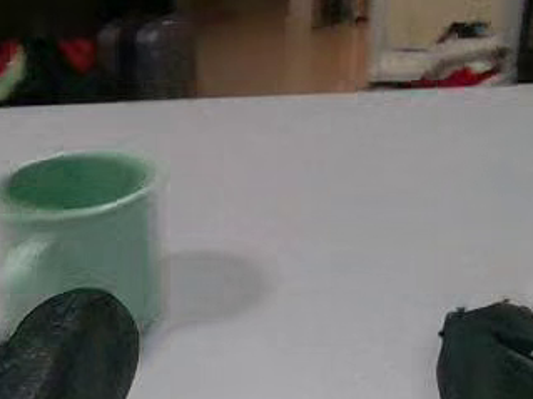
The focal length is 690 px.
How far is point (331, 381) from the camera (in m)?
0.336
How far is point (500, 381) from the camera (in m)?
0.082
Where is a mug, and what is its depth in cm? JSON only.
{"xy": [77, 224], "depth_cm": 32.2}
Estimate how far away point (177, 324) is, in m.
0.378
